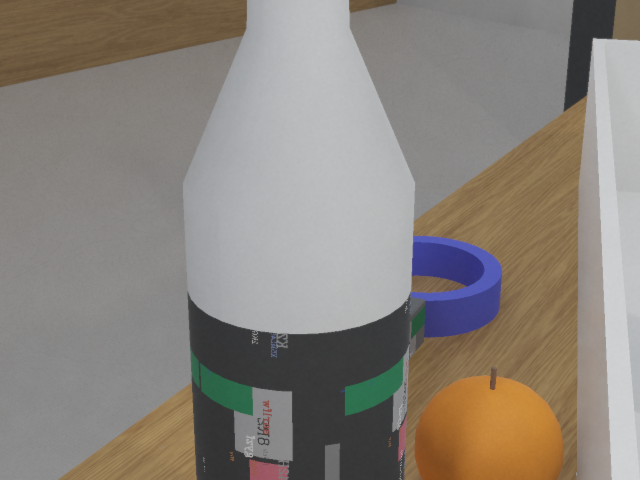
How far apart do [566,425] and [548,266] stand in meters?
0.199

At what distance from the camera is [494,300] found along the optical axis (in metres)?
0.686

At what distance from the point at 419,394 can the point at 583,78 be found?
7.991ft

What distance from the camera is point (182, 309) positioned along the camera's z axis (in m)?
2.306

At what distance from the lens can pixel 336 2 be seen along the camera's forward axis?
0.340 metres

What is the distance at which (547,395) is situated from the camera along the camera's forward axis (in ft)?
1.998

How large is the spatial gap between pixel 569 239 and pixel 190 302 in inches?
19.02

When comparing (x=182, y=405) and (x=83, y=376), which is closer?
(x=182, y=405)

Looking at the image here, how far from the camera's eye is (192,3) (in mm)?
4336

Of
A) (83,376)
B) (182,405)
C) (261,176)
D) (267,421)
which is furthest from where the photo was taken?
(83,376)

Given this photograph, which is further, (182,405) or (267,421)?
(182,405)

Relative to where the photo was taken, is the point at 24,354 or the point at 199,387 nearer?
the point at 199,387

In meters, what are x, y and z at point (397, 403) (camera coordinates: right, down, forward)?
(0.026, 0.055, 0.384)

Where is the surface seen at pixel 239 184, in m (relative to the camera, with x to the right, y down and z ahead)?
(-0.024, -0.017, 0.343)

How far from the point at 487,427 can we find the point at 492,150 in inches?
110.80

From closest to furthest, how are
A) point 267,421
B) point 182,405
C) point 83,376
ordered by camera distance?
1. point 267,421
2. point 182,405
3. point 83,376

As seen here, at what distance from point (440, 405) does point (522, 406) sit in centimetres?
3.5

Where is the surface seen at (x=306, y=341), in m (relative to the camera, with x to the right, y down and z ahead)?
(-0.004, 0.032, 0.353)

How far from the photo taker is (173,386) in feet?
6.643

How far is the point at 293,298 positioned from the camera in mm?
348

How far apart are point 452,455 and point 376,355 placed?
0.133m

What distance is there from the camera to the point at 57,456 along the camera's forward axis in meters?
1.822

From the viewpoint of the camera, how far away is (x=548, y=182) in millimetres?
914
